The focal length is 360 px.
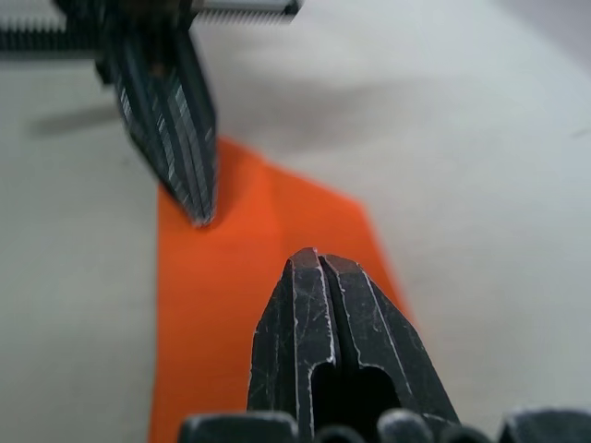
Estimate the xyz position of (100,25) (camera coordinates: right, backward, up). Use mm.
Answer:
(-69, -126, 69)

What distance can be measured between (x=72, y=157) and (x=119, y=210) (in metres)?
0.034

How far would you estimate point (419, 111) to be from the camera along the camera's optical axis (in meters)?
0.179

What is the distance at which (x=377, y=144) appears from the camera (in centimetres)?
16.2

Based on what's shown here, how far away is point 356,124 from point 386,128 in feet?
0.045

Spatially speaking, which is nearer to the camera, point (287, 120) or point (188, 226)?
point (188, 226)

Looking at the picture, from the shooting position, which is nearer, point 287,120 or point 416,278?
point 416,278

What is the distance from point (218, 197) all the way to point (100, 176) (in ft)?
0.147

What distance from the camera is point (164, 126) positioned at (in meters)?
0.127

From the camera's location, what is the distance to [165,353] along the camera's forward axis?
0.105 m

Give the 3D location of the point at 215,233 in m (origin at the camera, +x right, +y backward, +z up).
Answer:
(-0.029, -0.130, -0.005)

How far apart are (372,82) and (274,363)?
166mm

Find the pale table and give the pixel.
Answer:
[462,138]

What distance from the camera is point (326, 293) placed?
0.071m

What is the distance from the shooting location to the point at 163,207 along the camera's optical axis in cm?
13.4

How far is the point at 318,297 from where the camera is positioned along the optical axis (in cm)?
7.0

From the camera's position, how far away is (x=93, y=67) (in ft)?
0.550

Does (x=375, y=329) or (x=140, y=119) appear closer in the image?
(x=375, y=329)
